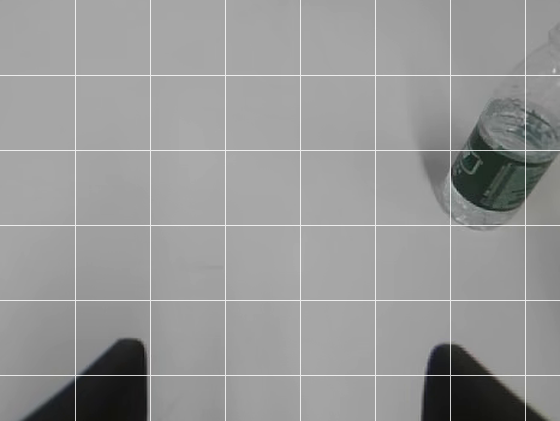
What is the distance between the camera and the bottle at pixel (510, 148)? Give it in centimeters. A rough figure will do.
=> 37 cm.
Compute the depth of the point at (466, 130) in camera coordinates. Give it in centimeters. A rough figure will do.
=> 51 cm.
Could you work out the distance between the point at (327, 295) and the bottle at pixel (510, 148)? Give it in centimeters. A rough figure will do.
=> 15 cm.
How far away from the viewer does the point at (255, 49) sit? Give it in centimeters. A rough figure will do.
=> 54 cm.
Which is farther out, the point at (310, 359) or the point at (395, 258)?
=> The point at (395, 258).
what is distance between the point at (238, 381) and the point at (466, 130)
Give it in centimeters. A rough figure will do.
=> 30 cm.
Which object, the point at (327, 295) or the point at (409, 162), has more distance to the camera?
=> The point at (409, 162).
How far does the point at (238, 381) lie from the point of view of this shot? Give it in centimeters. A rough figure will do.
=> 34 cm.
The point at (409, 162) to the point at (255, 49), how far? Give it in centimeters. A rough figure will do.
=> 18 cm.
